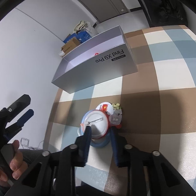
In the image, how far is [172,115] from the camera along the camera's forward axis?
89 mm

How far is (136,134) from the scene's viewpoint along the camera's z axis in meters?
0.109

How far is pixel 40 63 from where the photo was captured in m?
0.870

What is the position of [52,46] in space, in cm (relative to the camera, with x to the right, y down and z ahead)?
(-60.3, -69.1, 98.9)

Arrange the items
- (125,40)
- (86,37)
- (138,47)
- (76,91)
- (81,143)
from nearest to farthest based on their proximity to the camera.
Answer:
1. (81,143)
2. (125,40)
3. (138,47)
4. (76,91)
5. (86,37)

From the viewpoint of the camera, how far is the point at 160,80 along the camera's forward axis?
0.119 m

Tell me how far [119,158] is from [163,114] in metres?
0.082

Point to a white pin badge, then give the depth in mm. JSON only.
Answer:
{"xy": [97, 122], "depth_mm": 123}

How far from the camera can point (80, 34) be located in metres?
1.082

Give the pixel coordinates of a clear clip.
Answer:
(116, 118)

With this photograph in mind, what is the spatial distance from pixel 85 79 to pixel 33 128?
94.7 centimetres

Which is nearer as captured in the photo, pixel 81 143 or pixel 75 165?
pixel 75 165

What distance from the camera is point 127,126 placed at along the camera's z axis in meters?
0.121

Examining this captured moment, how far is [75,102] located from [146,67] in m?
0.170

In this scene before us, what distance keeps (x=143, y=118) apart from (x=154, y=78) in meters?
0.066

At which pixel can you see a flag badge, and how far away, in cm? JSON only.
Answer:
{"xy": [106, 108], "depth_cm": 14.7}

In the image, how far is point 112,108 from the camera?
0.140 meters

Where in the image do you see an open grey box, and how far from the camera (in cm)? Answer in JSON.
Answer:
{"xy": [98, 71], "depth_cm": 16.2}

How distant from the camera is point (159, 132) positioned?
91mm

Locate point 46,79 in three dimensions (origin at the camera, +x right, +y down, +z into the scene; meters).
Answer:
(-0.597, -0.220, 0.941)

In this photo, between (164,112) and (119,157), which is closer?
(119,157)
